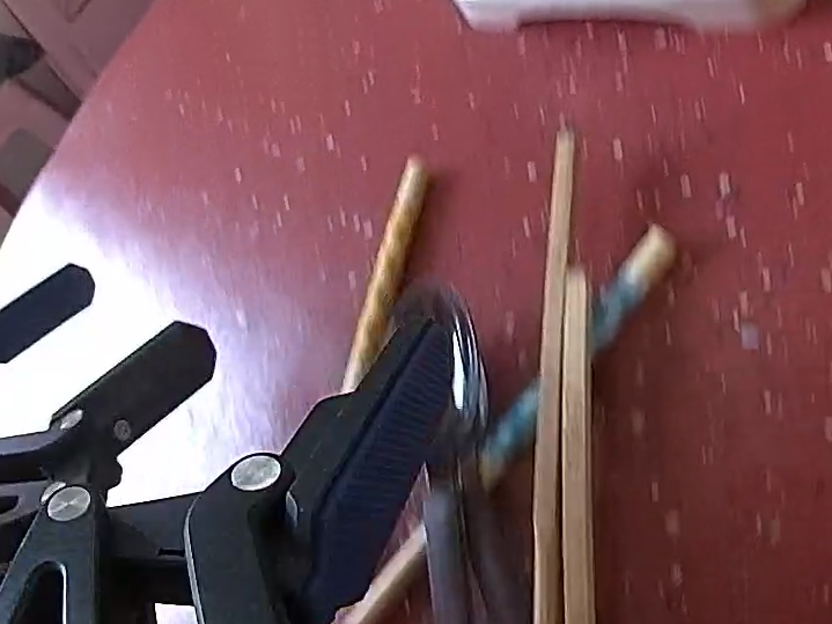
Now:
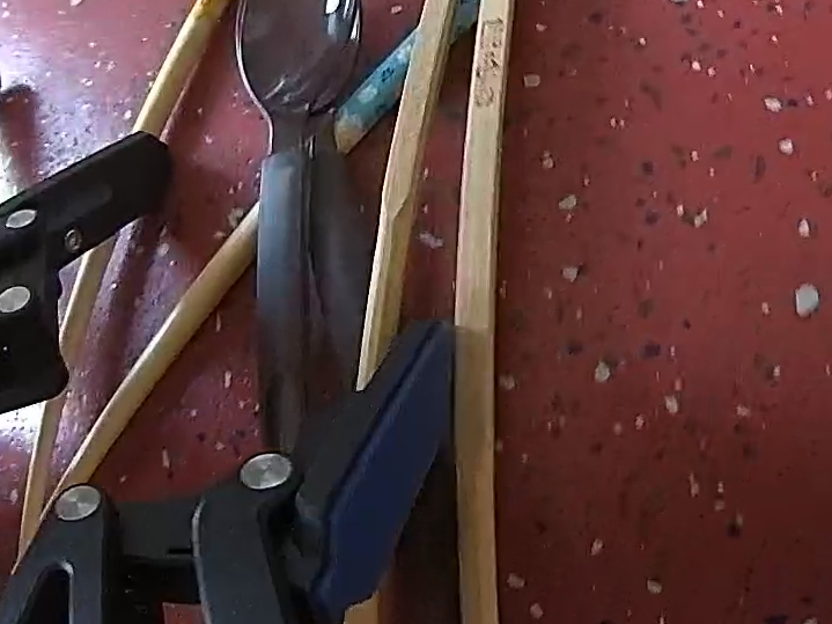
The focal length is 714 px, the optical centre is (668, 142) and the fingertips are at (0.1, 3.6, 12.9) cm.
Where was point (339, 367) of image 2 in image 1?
out of view
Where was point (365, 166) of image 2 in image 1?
[511, 493]
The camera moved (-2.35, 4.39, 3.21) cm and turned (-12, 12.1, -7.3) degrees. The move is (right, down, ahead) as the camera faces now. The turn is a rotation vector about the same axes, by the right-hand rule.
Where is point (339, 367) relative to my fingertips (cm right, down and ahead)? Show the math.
In image 1: out of view, so can't triangulate
Depth by eye ≈ 11.6 cm
Right of the camera ≈ -6.0 cm
Down from the camera ≈ 4.1 cm
From the fingertips = (right, down, depth) - fingertips = (-6.0, 4.1, 11.6) - (0.1, 3.6, 12.9) = (-6.1, 0.5, -1.3) cm
Would closing now pinch that exact spot? no
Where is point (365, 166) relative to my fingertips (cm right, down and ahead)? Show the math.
In image 1: (511, 493)
Lens distortion: too large to triangulate
Depth by eye ≈ 13.8 cm
Right of the camera ≈ -6.3 cm
Down from the camera ≈ 0.5 cm
From the fingertips = (right, down, depth) - fingertips = (-6.3, 0.5, 13.8) - (0.1, 3.6, 12.9) = (-6.4, -3.1, 0.9) cm
Would closing now pinch that exact spot? no
